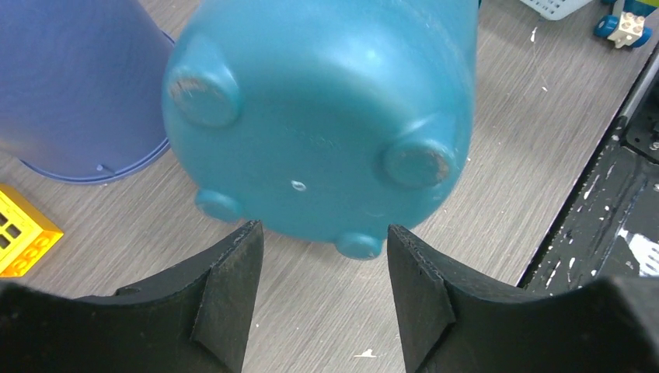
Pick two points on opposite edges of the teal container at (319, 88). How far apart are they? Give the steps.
Actual span ≈ 17.7 cm
Opposite edges: (165, 129), (471, 129)
Span in pixels = 471 - 165 = 306 px
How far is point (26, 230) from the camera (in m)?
0.364
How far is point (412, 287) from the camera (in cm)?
10.4
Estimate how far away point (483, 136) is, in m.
0.443
